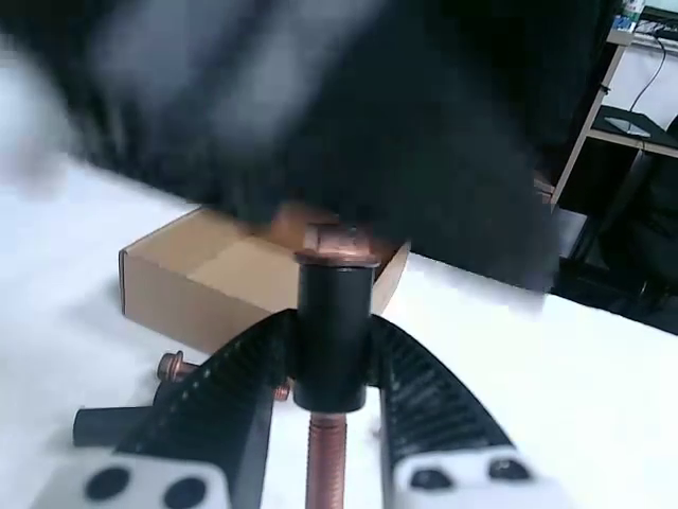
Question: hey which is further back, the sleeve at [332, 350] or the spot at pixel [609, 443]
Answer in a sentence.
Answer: Of the pair the sleeve at [332, 350] and the spot at pixel [609, 443], the one farther out is the spot at pixel [609, 443].

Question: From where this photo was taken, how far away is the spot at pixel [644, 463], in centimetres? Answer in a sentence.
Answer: The spot at pixel [644, 463] sits 29.9 cm from the camera.

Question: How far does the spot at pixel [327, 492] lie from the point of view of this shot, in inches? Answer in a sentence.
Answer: The range from the camera to the spot at pixel [327, 492] is 5.5 in.

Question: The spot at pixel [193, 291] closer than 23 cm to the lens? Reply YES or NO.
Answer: NO

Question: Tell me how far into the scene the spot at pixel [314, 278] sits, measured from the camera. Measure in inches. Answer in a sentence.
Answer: The spot at pixel [314, 278] lies at roughly 4.9 in from the camera.

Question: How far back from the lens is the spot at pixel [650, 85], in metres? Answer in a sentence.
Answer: From where the picture was taken, the spot at pixel [650, 85] is about 1.825 m away.

